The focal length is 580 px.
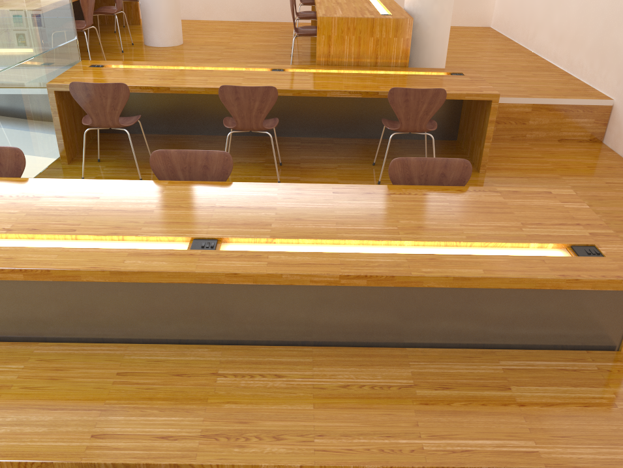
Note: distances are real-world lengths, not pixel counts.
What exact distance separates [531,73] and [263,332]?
4.68 meters

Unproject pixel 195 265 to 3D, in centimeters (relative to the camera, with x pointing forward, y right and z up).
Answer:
(199, -40, -11)

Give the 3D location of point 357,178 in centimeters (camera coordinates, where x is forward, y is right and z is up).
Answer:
(422, 33, 40)

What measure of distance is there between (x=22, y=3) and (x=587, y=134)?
4.75 meters

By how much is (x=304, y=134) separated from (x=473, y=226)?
288 cm

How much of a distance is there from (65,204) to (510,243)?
178 centimetres

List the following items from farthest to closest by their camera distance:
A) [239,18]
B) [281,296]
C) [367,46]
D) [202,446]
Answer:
1. [239,18]
2. [367,46]
3. [281,296]
4. [202,446]

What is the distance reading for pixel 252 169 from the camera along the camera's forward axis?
4.32 meters

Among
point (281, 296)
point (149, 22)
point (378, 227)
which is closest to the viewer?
point (281, 296)

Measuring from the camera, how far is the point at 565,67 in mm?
5829

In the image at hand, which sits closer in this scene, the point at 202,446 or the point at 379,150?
the point at 202,446

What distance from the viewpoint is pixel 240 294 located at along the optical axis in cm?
202

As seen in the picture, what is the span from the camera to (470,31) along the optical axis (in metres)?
7.78

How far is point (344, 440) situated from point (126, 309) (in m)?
0.89

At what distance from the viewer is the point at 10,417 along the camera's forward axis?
1.78 meters

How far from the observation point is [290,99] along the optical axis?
4.82 meters

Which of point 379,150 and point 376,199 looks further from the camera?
point 379,150

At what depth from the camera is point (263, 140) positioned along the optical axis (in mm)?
4881

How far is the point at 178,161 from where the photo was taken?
107 inches

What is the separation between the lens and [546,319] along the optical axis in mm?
2083

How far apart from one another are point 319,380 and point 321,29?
134 inches

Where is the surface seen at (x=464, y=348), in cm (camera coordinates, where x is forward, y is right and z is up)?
(212, 56, -42)

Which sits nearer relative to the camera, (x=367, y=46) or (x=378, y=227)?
(x=378, y=227)
